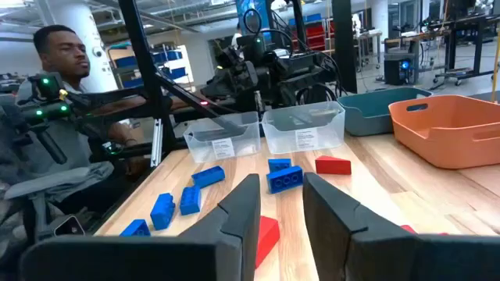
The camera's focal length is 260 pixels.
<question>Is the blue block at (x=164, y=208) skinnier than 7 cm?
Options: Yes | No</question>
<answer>Yes</answer>
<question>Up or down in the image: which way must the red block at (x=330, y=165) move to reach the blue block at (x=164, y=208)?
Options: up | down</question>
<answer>down</answer>
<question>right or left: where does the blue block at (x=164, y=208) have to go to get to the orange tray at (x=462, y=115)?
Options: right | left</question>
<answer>right</answer>
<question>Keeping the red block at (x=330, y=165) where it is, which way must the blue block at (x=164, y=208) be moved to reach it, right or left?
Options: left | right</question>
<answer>right</answer>
